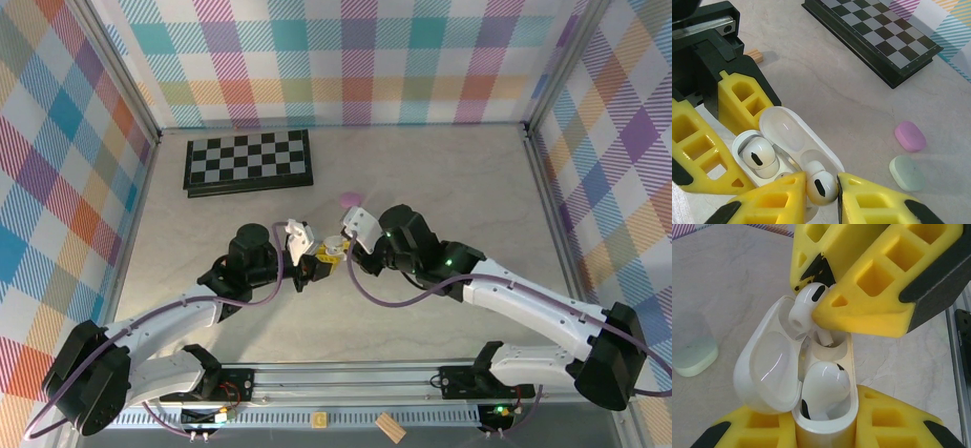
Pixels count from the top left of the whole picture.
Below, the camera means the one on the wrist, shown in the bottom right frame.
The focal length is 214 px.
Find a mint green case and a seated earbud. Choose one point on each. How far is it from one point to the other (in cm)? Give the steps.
Mint green case: at (689, 345), depth ~ 28.9 cm
Seated earbud: at (825, 385), depth ~ 6.3 cm
Difference across the image ~ 18.5 cm
Depth difference = 28.9 - 6.3 = 22.6 cm
Distance = sqrt(difference across the image**2 + depth difference**2) = sqrt(18.5**2 + 22.6**2) = 29.2 cm
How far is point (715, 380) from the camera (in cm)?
28.5
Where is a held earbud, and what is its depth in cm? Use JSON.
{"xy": [809, 299], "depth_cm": 8.4}
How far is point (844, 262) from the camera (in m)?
0.098
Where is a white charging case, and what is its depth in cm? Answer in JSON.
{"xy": [825, 429], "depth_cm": 5.8}
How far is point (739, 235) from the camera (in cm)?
63.7
